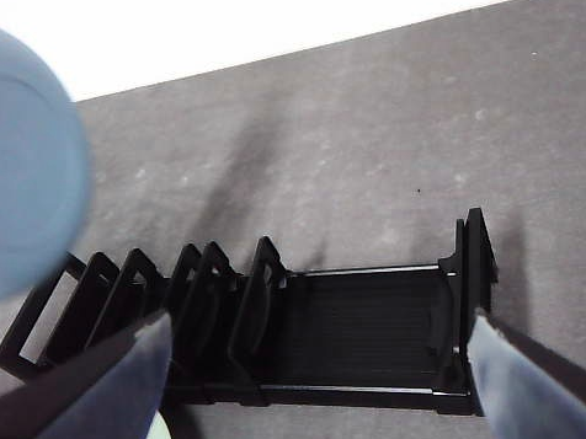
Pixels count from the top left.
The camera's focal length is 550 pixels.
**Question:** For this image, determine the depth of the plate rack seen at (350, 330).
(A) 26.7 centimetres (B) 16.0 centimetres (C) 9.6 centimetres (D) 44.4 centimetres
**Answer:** (D)

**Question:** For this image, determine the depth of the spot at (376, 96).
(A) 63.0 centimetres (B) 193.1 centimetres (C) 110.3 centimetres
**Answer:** (A)

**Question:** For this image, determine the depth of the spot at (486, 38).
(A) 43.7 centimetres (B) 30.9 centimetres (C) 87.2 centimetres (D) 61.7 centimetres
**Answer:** (D)

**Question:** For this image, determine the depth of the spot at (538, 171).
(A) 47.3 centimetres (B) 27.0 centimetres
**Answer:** (A)

